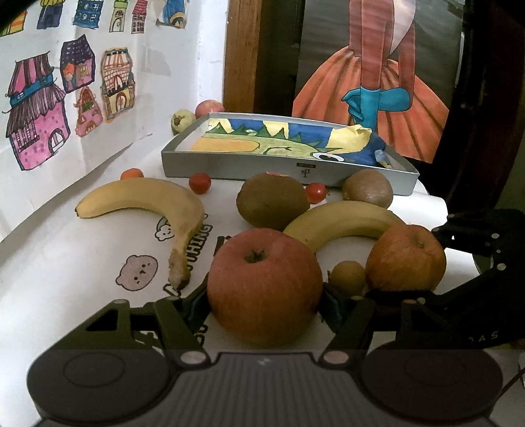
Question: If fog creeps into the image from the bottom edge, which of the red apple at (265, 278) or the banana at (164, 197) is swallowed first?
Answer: The red apple.

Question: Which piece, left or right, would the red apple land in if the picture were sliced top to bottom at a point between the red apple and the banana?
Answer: Right.

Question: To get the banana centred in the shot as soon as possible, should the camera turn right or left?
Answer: Left.

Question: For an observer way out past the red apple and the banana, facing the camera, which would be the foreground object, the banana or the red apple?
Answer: The banana.

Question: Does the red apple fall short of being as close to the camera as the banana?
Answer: No.

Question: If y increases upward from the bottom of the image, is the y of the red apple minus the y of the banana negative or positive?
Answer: Negative.

